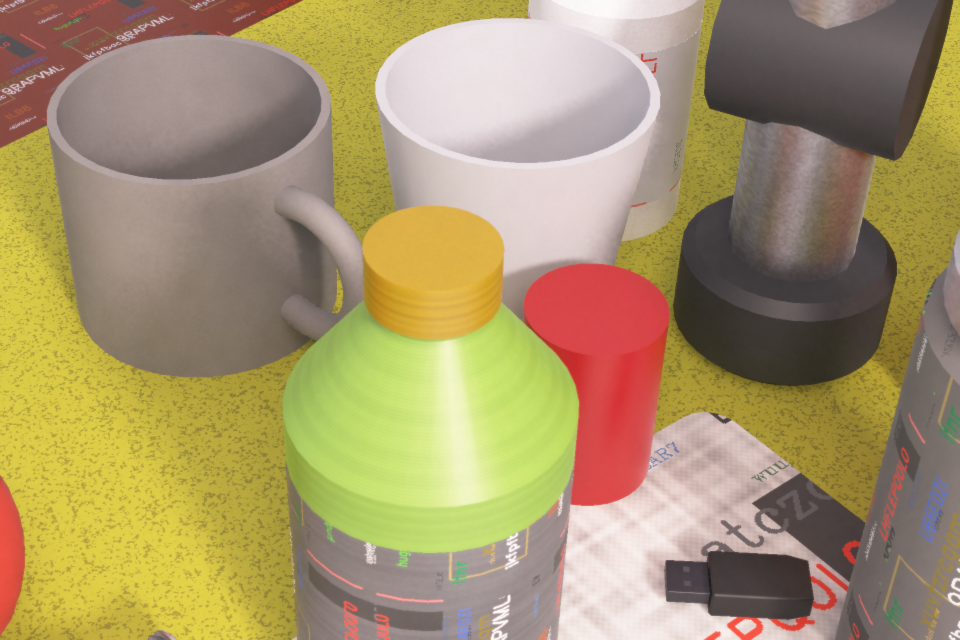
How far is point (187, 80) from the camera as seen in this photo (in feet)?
1.803

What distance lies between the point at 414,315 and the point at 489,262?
19 millimetres

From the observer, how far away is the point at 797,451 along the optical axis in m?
0.505

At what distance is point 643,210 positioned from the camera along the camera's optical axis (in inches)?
22.89

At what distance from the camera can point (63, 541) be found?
466 mm

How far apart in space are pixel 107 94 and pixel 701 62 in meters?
0.270

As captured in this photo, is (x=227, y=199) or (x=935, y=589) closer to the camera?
(x=935, y=589)

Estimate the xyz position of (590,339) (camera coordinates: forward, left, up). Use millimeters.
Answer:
(447, -31, -5)

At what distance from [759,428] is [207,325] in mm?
179

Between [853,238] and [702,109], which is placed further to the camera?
[702,109]

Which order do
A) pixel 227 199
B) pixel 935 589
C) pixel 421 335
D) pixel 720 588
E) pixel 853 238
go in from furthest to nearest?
pixel 853 238, pixel 227 199, pixel 720 588, pixel 935 589, pixel 421 335

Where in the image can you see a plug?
(743, 585)

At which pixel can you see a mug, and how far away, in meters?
(201,239), 0.488 meters

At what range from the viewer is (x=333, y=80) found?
66.7cm

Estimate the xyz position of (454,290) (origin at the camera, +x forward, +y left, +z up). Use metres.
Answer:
(0.328, 0.005, 0.006)

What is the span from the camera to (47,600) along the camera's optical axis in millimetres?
449

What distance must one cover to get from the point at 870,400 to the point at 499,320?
0.711 ft

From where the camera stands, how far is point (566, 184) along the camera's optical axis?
461 millimetres

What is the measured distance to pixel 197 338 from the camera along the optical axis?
51.2cm
